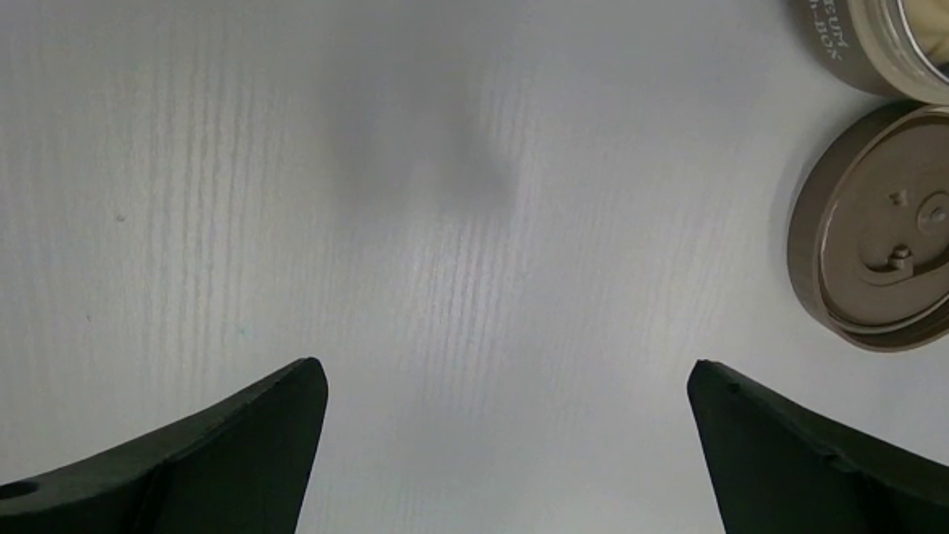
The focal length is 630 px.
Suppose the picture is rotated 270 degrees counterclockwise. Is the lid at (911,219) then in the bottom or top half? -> bottom
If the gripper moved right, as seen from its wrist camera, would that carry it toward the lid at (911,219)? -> yes
